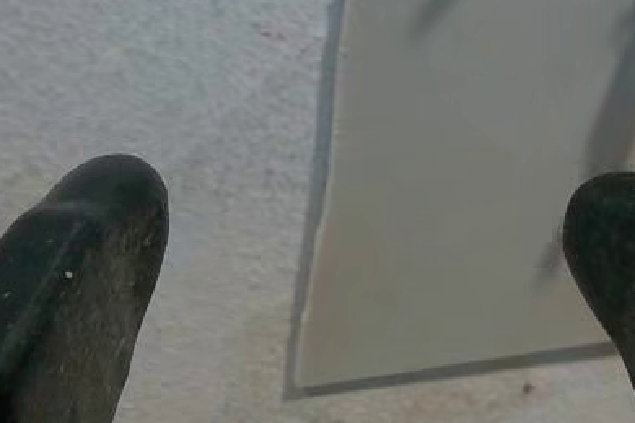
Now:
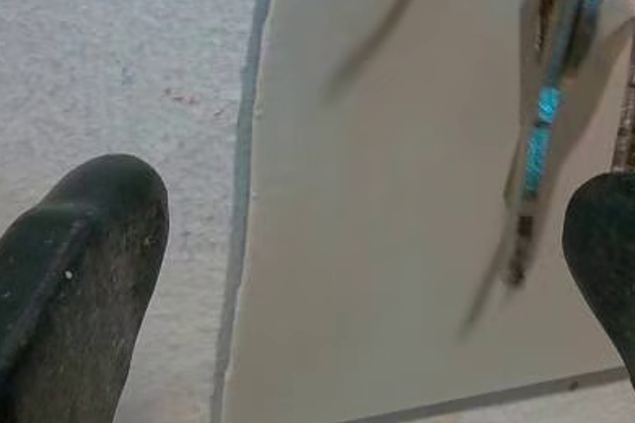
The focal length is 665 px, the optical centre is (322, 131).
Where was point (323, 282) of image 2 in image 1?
[400, 226]
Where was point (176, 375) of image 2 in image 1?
[255, 314]
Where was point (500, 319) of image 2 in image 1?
hidden
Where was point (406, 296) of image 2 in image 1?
[482, 245]
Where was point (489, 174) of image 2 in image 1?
[570, 121]
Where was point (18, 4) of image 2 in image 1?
out of view
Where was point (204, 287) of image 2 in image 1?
[285, 226]
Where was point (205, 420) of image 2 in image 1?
[282, 361]
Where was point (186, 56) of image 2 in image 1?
out of view
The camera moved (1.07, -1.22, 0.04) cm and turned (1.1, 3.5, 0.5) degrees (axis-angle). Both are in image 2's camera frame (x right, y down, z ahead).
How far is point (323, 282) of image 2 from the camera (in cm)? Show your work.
Same point in image 1: (400, 226)
Lens distortion: small
Without the rotation = (400, 226) rotated by (-1.1, -3.5, -0.5) degrees = (360, 238)
Disparity in y = 238 - 282 = -44 px
Pixels from centre = 238 - 131 = 107 px
Depth = (focal length * move down - pixels from centre * move ahead) / disparity = (665 * (-1.22) - 107 * 0.04) / (-44) = (-811.3 - 4.28) / (-44) = -815.58 / (-44) = 18.5 cm
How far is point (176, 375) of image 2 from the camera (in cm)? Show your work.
Same point in image 1: (255, 314)
Lens distortion: small
Without the rotation = (255, 314) rotated by (-1.1, -3.5, -0.5) degrees = (215, 330)
Disparity in y = 330 - 375 = -45 px
Pixels from centre = 330 - 131 = 199 px
Depth = (focal length * move down - pixels from centre * move ahead) / disparity = (665 * (-1.22) - 199 * 0.04) / (-45) = (-811.3 - 7.96) / (-45) = -819.26 / (-45) = 18.2 cm
